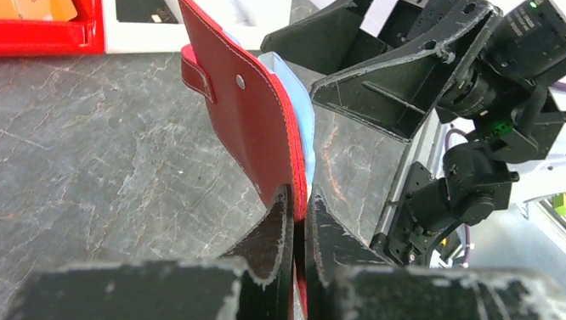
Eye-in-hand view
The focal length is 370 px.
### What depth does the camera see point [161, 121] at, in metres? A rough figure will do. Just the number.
0.38

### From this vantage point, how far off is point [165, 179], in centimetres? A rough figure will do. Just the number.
36

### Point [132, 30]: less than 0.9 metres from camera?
Yes

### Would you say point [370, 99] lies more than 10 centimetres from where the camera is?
Yes

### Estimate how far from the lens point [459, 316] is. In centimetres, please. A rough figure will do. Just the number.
3

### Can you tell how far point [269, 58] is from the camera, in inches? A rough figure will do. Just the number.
6

